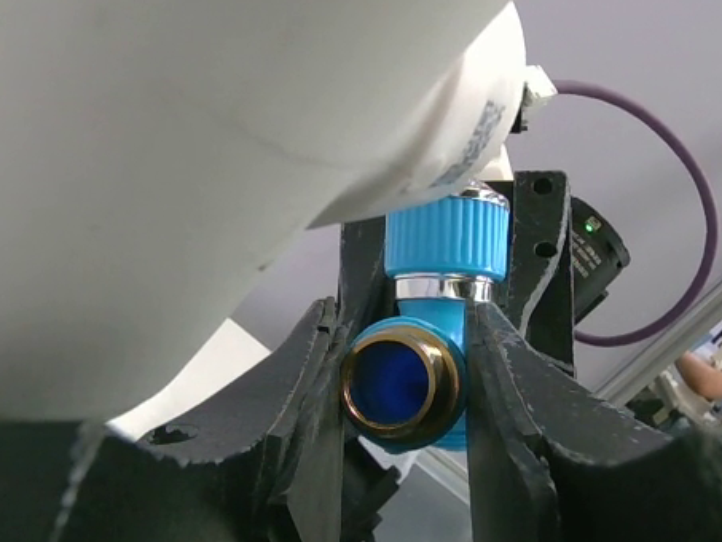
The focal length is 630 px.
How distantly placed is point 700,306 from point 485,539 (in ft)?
2.33

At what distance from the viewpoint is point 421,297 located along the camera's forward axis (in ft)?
0.53

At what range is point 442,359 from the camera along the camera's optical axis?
0.12 m

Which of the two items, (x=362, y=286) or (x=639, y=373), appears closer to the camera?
(x=362, y=286)

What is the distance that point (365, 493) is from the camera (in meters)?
0.49

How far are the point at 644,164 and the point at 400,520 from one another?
485 mm

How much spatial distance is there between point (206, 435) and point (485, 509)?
0.137ft

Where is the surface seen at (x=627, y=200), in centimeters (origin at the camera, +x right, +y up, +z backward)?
(29.9, 7.9, -67.6)

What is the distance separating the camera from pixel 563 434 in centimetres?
7.1

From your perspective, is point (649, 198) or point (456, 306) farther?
point (649, 198)

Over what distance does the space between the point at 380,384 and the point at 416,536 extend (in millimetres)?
665

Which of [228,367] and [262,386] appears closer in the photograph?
[262,386]

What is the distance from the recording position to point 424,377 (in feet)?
0.41

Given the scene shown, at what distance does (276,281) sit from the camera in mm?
812

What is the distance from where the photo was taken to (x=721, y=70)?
23.68 inches

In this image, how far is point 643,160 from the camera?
0.66 m

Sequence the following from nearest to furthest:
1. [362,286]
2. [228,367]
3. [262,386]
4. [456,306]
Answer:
[262,386], [456,306], [362,286], [228,367]

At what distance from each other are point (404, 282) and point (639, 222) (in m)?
0.60

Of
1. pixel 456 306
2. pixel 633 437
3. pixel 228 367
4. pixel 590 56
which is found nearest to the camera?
pixel 633 437

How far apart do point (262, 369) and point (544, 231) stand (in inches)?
6.03

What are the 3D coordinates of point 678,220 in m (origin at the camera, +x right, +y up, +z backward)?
(0.355, 0.056, -0.669)

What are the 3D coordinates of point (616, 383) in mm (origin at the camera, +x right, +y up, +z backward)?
(318, -140, -759)

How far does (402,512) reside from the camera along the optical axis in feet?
2.42
